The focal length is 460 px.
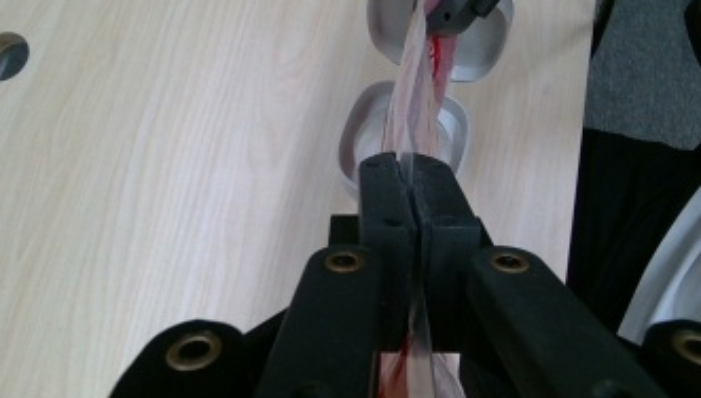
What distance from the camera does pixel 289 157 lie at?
38.2cm

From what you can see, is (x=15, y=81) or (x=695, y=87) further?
(x=695, y=87)

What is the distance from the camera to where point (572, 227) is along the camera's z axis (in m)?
0.424

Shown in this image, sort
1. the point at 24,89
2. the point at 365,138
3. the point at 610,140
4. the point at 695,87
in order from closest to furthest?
the point at 365,138
the point at 24,89
the point at 610,140
the point at 695,87

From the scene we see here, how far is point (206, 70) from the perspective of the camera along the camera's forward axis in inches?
16.00

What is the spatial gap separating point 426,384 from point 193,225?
318 mm

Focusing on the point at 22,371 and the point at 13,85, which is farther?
the point at 13,85

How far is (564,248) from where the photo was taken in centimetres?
34.8

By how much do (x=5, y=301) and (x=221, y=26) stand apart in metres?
0.287

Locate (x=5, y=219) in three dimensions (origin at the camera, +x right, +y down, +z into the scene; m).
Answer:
(-0.285, 0.017, 0.390)

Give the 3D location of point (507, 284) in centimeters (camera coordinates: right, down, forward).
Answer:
(2.5, 1.3, 7.1)

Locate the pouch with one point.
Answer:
[420,98]

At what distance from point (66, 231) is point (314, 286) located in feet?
1.263

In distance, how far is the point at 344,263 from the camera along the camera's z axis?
8.0 cm

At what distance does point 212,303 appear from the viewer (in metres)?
0.361

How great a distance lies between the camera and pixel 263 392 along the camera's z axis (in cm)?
5.2

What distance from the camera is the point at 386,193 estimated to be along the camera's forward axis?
0.101 meters

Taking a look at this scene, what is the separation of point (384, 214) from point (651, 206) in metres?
0.418
